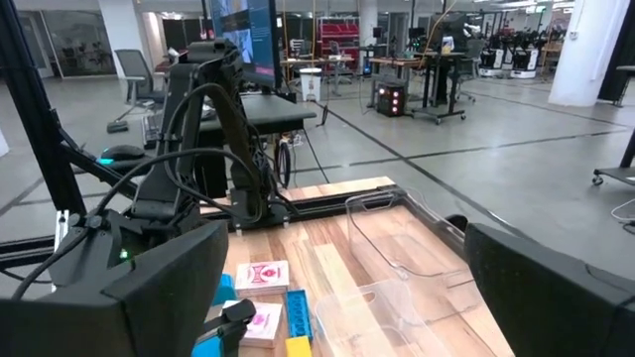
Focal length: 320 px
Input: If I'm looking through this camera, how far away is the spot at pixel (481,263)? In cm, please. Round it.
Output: 10cm
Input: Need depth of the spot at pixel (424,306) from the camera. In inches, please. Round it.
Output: 19in
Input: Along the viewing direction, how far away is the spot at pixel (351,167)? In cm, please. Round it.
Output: 337cm
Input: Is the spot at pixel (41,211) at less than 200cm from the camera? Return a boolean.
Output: false
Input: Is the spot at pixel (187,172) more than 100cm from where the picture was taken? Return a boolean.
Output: false
